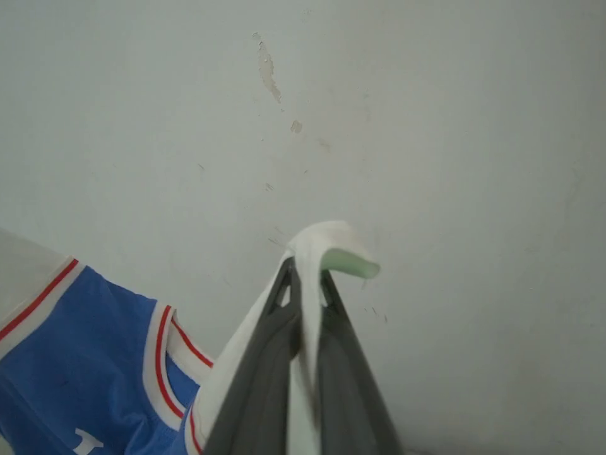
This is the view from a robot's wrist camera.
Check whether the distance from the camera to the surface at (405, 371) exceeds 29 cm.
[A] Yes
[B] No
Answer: A
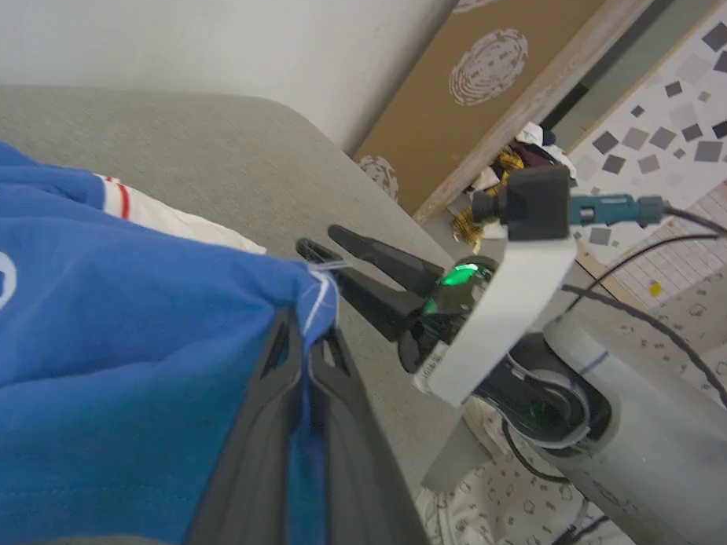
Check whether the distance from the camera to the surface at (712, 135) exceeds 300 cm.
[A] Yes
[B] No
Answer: B
